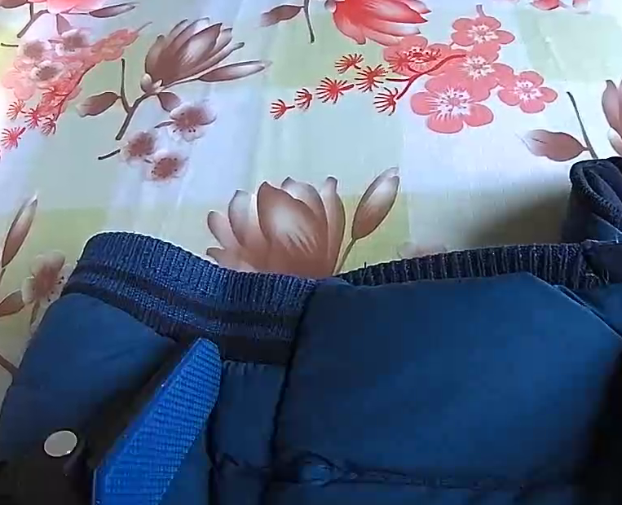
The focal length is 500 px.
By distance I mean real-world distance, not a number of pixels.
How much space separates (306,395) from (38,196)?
15.5cm

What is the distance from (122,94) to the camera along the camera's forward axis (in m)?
0.22

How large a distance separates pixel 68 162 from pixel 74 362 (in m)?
0.12

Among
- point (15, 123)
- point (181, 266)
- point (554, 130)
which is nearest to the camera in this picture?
point (181, 266)

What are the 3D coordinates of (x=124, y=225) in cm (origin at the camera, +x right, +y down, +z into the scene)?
(-7.0, -0.8, 17.9)

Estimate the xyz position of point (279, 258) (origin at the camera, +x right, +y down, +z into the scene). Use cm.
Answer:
(-1.0, 0.2, 16.1)

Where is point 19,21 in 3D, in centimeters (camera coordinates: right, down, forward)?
(-18.4, -12.6, 24.2)

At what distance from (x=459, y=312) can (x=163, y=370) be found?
6.6 cm

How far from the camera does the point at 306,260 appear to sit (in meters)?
0.16

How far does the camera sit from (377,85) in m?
0.19

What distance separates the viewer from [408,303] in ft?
0.36

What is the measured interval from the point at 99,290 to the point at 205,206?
59 mm

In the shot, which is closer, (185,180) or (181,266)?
(181,266)

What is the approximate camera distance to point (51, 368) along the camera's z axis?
11.1 cm

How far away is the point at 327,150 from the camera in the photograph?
0.18 meters

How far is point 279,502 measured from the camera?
4.01 inches

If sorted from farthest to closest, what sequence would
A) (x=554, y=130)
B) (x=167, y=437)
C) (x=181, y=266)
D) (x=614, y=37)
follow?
(x=614, y=37), (x=554, y=130), (x=181, y=266), (x=167, y=437)

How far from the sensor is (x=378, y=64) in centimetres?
20.0

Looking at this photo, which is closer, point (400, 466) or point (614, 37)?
point (400, 466)

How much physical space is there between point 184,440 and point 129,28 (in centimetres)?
23.2

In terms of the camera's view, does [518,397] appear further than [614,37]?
No

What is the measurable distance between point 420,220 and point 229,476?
3.85 inches

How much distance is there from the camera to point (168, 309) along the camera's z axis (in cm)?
12.4
